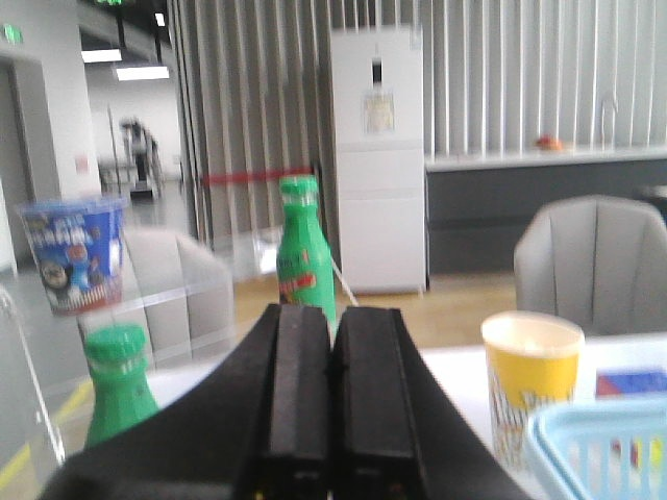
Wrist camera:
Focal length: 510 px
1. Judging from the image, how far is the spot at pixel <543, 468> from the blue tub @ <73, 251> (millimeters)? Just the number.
439
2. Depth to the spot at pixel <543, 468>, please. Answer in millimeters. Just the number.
395
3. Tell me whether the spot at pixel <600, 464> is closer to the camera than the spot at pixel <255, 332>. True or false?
false
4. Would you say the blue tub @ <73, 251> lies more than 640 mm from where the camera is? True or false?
false
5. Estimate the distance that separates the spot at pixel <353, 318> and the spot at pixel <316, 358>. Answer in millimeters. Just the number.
14
